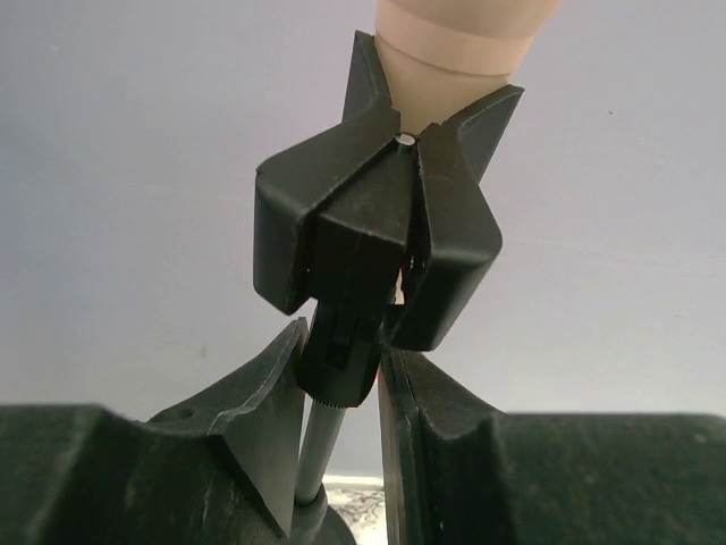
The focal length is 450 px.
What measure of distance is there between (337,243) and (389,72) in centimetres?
5.6

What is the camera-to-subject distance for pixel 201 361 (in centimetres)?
28.2

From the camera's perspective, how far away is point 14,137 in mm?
189

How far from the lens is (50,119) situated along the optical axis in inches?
7.27

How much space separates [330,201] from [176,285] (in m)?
0.200

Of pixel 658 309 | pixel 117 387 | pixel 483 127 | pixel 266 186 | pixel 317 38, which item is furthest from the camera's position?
pixel 117 387

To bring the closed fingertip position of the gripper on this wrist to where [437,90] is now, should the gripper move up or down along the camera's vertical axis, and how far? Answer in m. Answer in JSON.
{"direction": "up", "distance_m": 0.063}

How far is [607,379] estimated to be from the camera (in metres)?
0.305

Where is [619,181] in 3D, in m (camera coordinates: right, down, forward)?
(0.122, -0.046, 0.211)

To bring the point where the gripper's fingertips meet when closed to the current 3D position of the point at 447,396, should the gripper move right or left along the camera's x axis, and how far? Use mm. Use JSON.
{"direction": "right", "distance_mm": 22}

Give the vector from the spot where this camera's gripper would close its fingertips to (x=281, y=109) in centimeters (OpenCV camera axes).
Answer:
(-2.9, -8.9, 3.7)

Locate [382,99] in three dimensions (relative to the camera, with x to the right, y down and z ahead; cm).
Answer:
(0.4, -4.0, 9.9)

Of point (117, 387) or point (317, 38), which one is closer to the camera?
point (317, 38)

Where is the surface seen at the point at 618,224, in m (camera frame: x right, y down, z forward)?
(0.130, -0.028, 0.226)

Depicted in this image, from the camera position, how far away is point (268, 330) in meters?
0.268

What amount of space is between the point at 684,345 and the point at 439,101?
0.899 ft

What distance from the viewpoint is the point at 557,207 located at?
0.718 feet

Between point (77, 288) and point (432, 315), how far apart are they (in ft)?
0.786

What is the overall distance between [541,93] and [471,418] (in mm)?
161

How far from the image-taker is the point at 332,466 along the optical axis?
0.357 meters

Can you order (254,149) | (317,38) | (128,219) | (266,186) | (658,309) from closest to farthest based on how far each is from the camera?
(266,186) < (317,38) < (254,149) < (128,219) < (658,309)

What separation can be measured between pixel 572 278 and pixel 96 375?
0.299m

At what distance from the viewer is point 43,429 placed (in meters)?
0.033

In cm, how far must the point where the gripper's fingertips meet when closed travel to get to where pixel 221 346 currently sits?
15.2

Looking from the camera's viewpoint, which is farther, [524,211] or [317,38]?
[524,211]

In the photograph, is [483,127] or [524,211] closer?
[483,127]

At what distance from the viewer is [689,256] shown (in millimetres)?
240
